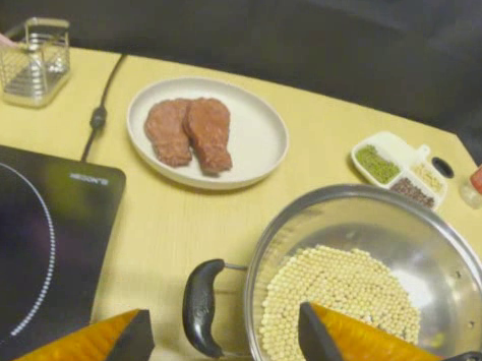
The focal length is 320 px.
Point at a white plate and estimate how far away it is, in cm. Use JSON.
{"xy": [256, 130], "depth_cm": 47.1}
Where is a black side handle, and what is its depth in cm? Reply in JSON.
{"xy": [198, 293], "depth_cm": 19.6}
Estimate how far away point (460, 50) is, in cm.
55.7
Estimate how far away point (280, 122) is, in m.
0.466
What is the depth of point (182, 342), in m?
0.240
